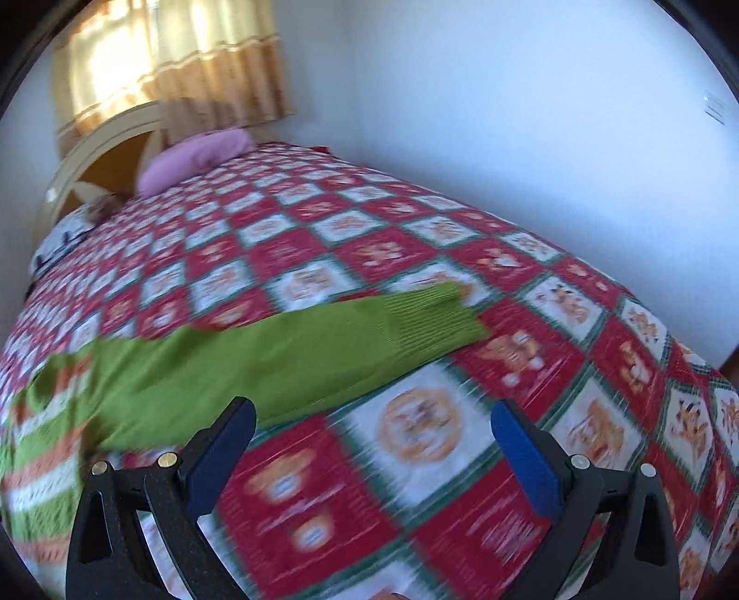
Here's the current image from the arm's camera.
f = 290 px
Is the surface at <218, 235> further back in the scene than the surface at <249, 188>? -> no
The surface at <517, 506> and the surface at <399, 133>: distance? (Unit: m) -> About 1.658 m apart.
For the surface at <399, 133> and the surface at <517, 506>, whose distance to the camera is larger? -> The surface at <399, 133>, by depth.
Report the point-to-point distance between the surface at <218, 235> and the surface at <378, 272>. (Unit: m) -> Best guess: 0.317 m.
Can you tell if the surface at <378, 272> is more than 0.4 m away from the camera? -> no
how far away is the surface at <583, 419> from the camera in this shot
(Unit: m) -> Looks like 0.156 m.
